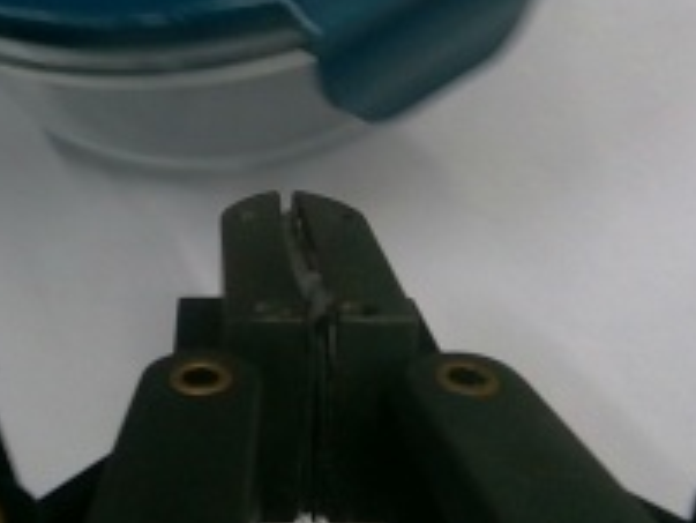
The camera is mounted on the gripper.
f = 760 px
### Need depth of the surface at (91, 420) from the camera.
0.144 m

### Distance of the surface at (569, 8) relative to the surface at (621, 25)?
0.012 m

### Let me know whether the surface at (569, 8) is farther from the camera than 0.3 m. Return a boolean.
False

